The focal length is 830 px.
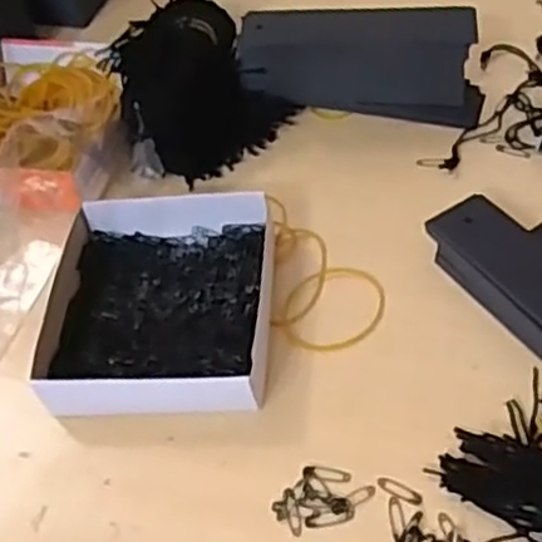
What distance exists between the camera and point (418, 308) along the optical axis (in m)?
0.385

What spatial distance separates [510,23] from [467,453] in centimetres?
29.7

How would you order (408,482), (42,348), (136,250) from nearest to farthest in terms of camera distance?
1. (408,482)
2. (42,348)
3. (136,250)

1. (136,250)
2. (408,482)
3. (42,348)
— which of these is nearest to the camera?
(408,482)

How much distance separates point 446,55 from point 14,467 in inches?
11.79

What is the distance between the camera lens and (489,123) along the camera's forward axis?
1.489ft

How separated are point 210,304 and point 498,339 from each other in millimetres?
135

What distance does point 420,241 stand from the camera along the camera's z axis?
409 millimetres

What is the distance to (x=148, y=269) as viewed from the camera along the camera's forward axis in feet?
1.370

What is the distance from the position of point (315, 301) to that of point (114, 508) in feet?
0.416

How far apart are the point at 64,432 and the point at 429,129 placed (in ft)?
0.815

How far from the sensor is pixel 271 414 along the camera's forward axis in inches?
14.26

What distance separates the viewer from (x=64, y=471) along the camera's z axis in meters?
0.362

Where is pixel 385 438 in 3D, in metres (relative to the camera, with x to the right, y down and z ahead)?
(0.048, 0.070, 0.346)

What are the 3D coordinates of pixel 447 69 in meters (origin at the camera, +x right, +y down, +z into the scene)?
(0.098, -0.112, 0.449)

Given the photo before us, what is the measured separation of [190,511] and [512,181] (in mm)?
229

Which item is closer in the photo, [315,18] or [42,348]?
[42,348]

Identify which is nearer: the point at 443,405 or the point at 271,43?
the point at 443,405

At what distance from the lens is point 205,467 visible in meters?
0.354

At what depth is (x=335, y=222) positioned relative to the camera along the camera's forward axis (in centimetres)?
42.8

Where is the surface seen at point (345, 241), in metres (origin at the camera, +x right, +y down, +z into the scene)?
(0.038, -0.015, 0.418)

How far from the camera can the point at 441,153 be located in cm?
44.4
